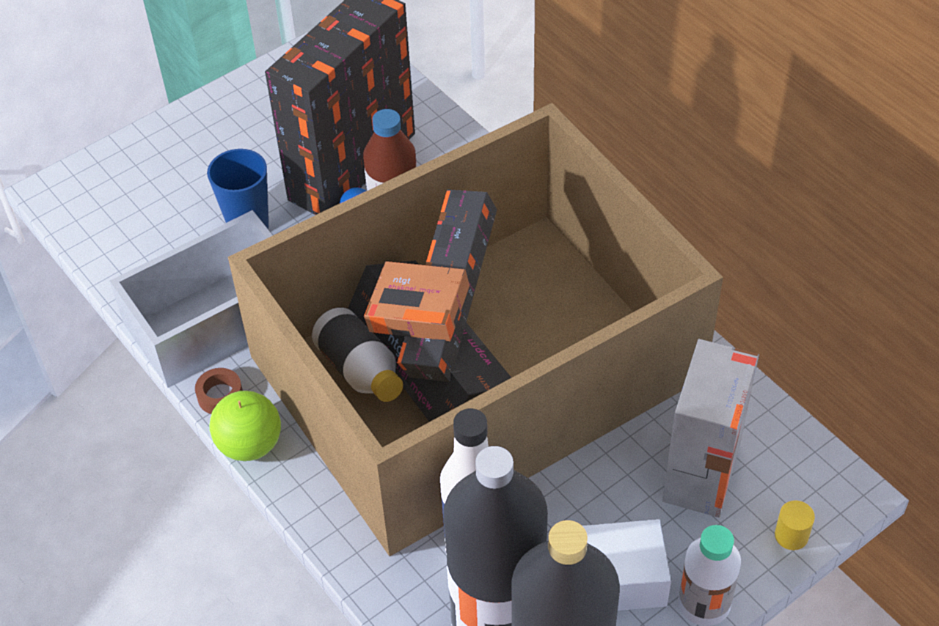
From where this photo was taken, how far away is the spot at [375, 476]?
1.41 meters
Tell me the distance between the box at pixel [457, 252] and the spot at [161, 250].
0.41 meters
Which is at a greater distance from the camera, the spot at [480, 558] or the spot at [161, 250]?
the spot at [161, 250]
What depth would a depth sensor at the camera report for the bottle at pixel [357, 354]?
1.55 meters
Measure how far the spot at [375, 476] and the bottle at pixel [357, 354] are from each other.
0.18 meters
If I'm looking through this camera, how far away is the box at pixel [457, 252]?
1.56 meters
